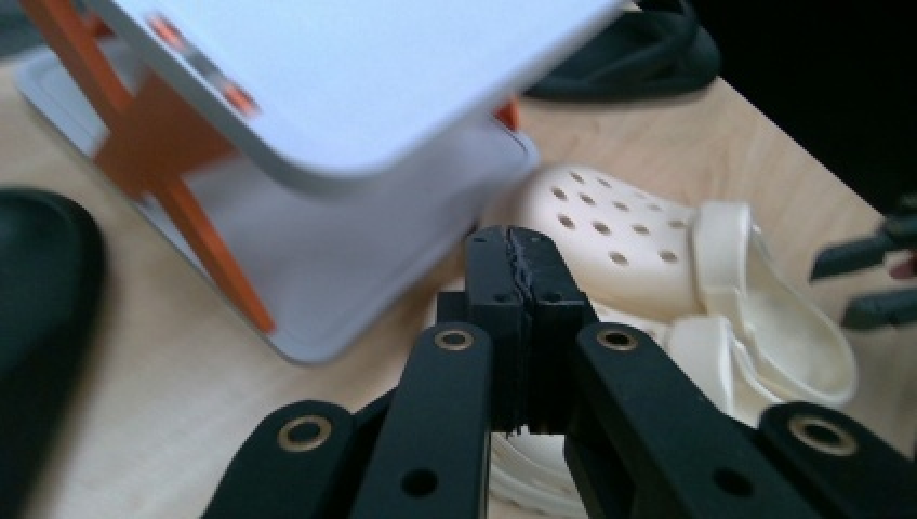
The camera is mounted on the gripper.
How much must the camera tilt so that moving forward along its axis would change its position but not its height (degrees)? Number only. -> 57
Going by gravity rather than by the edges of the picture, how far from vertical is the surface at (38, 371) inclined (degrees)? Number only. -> 52
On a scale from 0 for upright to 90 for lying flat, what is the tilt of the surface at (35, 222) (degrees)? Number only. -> 82
